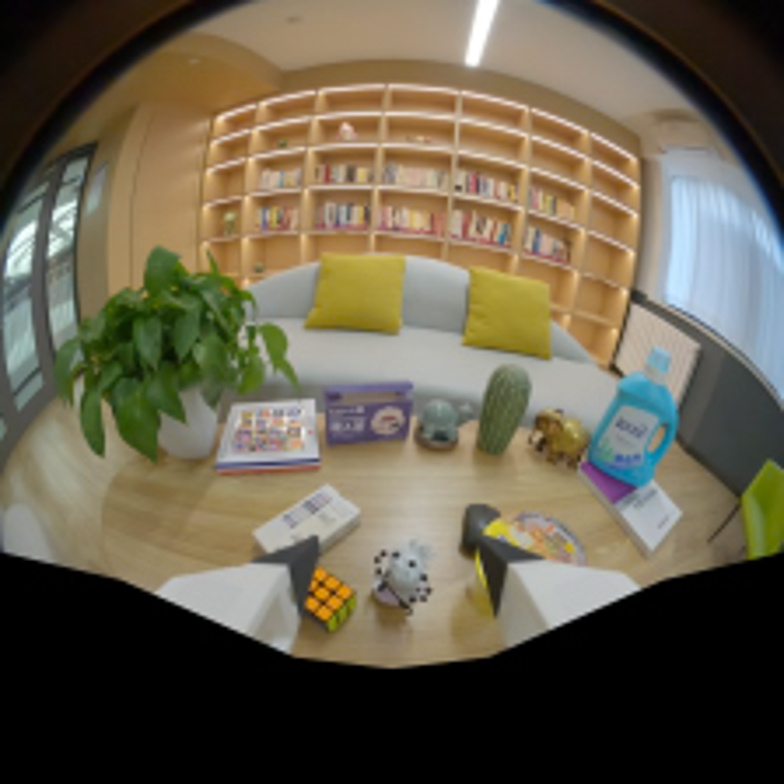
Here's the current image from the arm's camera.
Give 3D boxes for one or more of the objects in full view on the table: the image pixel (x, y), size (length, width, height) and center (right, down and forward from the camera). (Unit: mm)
cow figurine: [400, 575], [68, 62, 102], [14, 211, 297] mm

